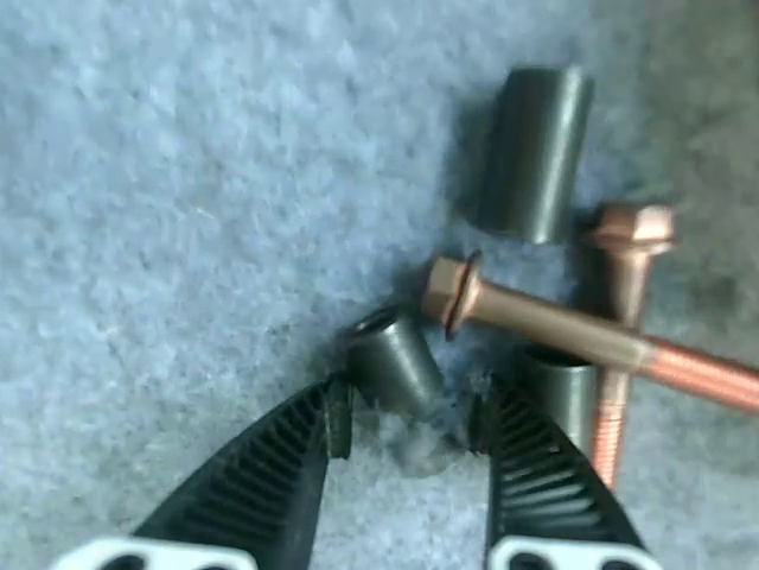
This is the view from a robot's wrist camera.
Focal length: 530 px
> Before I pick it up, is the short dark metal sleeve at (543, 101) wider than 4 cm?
no
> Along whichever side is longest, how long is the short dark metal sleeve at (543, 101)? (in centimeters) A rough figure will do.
It's about 3 cm long.
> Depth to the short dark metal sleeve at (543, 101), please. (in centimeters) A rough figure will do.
Around 10 cm.
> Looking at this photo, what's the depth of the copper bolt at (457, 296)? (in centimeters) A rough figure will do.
I'd estimate 11 cm.
